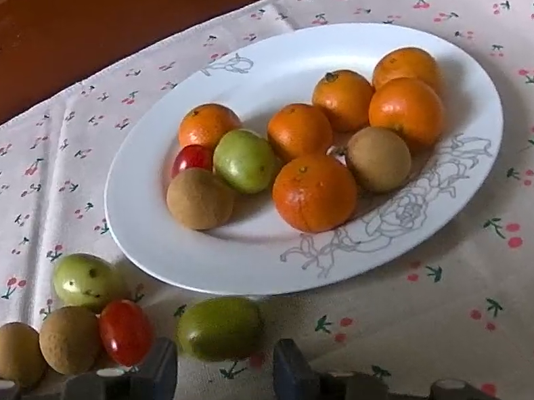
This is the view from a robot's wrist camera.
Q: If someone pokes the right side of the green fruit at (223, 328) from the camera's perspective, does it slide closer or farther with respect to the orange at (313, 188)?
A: farther
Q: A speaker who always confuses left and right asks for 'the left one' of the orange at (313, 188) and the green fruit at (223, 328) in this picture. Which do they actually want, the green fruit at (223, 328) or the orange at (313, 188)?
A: the orange
